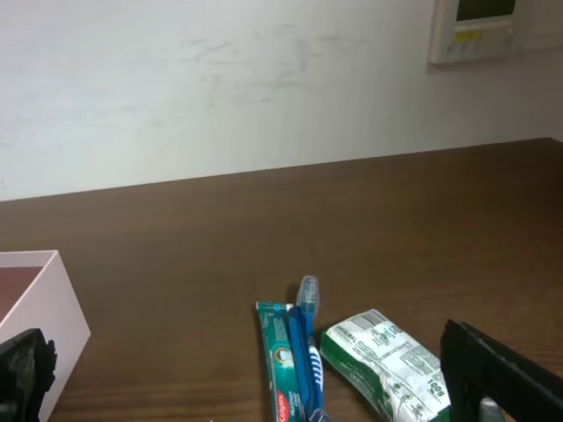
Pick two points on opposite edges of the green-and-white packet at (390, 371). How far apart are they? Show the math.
Physical size ~ 5.1 cm
Edges: (366, 396), (419, 343)
Apparent size = sqrt((419 - 366)**2 + (396 - 343)**2) = 75 px
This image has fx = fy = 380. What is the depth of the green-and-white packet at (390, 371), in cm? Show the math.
Depth = focal length * physical size / apparent size = 380 * 5.1 / 75 = 25.8 cm
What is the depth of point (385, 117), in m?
0.60
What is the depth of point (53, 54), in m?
0.53
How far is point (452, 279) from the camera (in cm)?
35.6
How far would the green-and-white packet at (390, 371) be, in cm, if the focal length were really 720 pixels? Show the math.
Depth = focal length * physical size / apparent size = 720 * 5.1 / 75 = 49.0 cm
